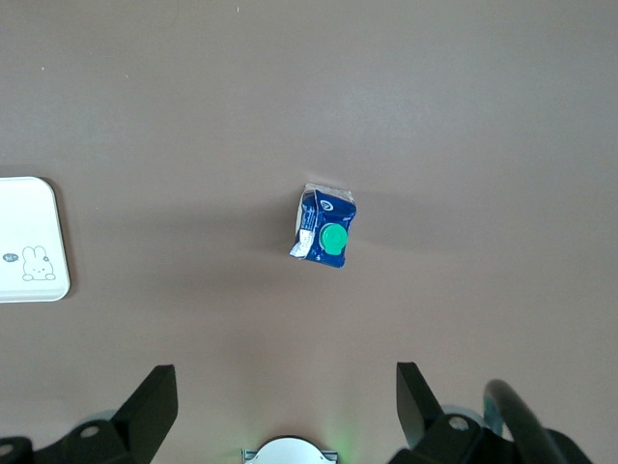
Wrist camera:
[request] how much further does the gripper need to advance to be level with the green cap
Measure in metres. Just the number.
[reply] 0.273
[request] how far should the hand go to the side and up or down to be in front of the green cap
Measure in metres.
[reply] right: 0.039; up: 0.025
